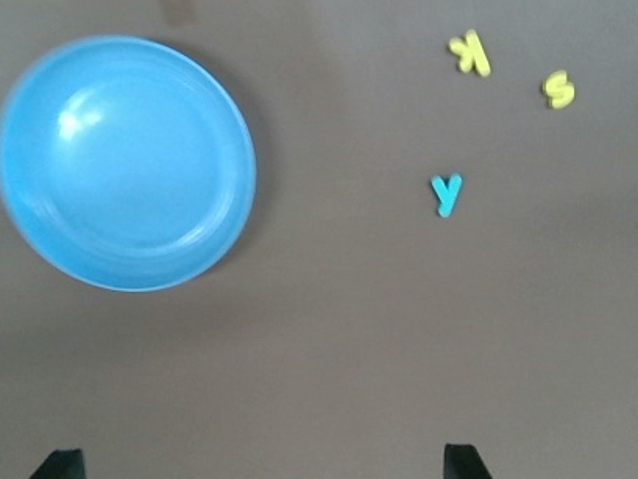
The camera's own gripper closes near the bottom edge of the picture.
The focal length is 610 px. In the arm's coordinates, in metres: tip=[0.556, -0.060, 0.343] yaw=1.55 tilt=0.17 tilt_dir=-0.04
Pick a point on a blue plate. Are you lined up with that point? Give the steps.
Blue plate: at (125, 166)
Going straight down, the gripper lands at: (294, 200)
Offset right in the picture ≈ -0.135 m
Offset up in the picture ≈ 0.031 m
Picture right, in the arm's axes = (cos(yaw), sin(yaw)) = (cos(1.55), sin(1.55)) = (0.021, 1.000)
Picture up, in the arm's axes = (-sin(yaw), cos(yaw)) = (-1.000, 0.021)
Move = offset right · picture right + offset up · picture up = -0.135 · (0.021, 1.000) + 0.031 · (-1.000, 0.021) = (-0.034, -0.134) m
Goal = tip + move = (0.556, -0.060) + (-0.034, -0.134) = (0.522, -0.194) m
Distance to move = √((-0.034)² + (-0.134)²) = 0.138 m
Lined up (within 0.02 m)? 0.138 ≥ 0.02, so no
